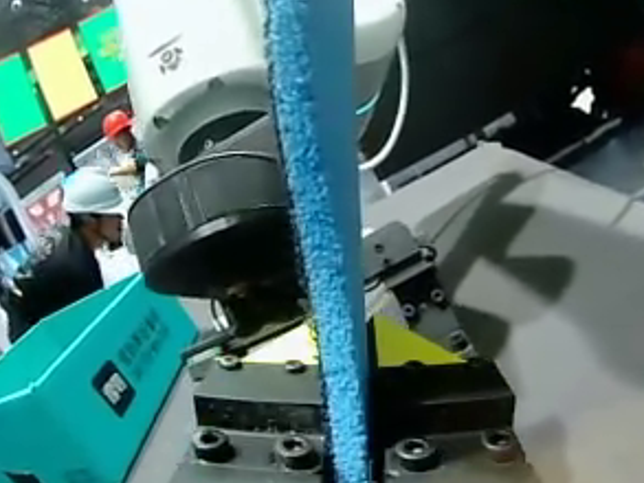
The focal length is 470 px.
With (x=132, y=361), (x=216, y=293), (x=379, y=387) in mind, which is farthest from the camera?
(x=132, y=361)

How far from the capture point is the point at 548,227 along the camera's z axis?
0.472 metres

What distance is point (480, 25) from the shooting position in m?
2.016

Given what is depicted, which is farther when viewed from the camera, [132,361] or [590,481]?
[132,361]

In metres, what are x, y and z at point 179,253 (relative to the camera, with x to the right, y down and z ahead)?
(-0.047, 0.005, 0.151)

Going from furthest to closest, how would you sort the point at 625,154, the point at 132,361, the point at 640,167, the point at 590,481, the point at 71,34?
the point at 71,34, the point at 625,154, the point at 640,167, the point at 132,361, the point at 590,481

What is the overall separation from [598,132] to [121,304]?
2.811 metres

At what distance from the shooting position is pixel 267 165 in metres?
0.168

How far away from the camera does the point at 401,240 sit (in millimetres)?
195

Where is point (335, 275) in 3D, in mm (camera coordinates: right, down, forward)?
(2, 5, 68)

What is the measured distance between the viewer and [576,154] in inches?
94.53

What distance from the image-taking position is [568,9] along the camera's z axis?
2011 mm

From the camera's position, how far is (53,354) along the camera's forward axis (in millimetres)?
754

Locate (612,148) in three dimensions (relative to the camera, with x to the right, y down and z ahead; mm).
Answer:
(1606, -458, 2191)

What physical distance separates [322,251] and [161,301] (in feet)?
2.223

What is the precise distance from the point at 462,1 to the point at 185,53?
2169 millimetres

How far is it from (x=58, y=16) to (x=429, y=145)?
6071mm

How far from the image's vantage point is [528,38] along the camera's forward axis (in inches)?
81.54

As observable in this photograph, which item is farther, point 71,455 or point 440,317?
point 71,455

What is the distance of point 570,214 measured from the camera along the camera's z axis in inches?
18.35

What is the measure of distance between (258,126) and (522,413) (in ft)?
0.813

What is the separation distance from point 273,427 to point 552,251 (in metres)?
0.419

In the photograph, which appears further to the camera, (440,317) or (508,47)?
(508,47)
